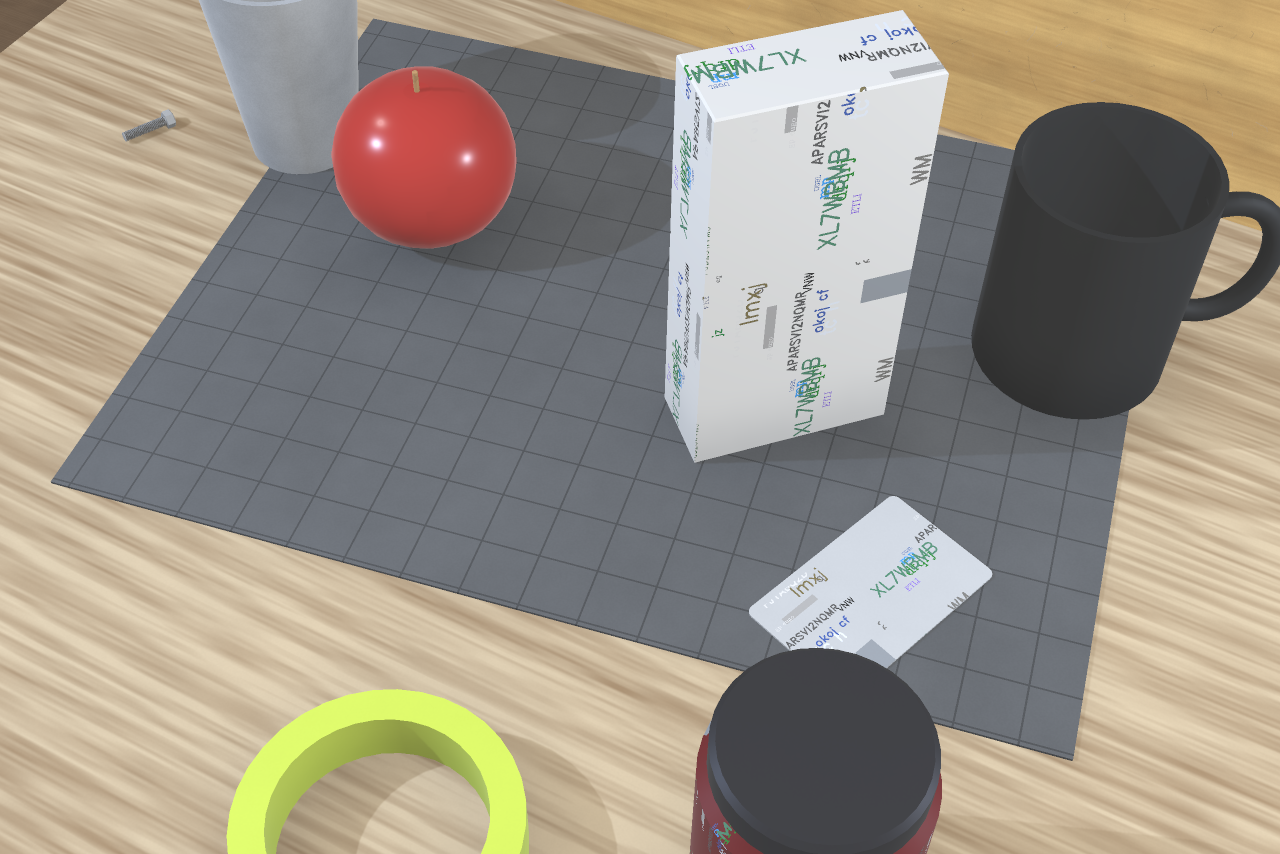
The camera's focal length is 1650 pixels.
Operator: how far is it the mug at (1096, 290) to the jar at (817, 761)
[cm] Leave out the unit.
Robot: 25.8
Operator: how far is it the bolt at (151, 125) to the point at (843, 423)
[cm] Leave out the unit.
Robot: 37.9
Operator: how far is it the point at (914, 168) to the box at (795, 227)
[cm] Leave out the unit.
Robot: 4.8
Operator: how far is it the point at (887, 649) to the point at (1066, 390)
[cm] Leave out the unit.
Robot: 14.6
Operator: how far is it the point at (1209, 316) to the point at (1196, 458)
[cm] Leave out the unit.
Robot: 6.4
Operator: i need the depth for the mug at (1096, 290)
[cm] Leave out the unit.
Robot: 64.7
Operator: what is distance of the box at (795, 227) to the camera
[cm] Leave out the unit.
Robot: 59.9
Operator: depth of the jar at (817, 761)
[cm] Leave out the unit.
Robot: 48.1
